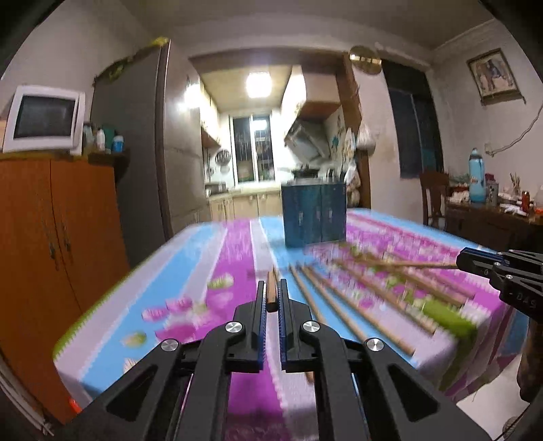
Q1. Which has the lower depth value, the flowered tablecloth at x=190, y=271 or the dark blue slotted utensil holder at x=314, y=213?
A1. The flowered tablecloth sits closer.

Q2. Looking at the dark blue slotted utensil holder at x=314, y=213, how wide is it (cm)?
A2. Somewhere near 14.2 centimetres.

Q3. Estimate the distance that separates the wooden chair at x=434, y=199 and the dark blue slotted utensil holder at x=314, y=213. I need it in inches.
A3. That's roughly 77.9 inches.

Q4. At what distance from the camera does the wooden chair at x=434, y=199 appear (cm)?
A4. Roughly 161.5 centimetres from the viewpoint.

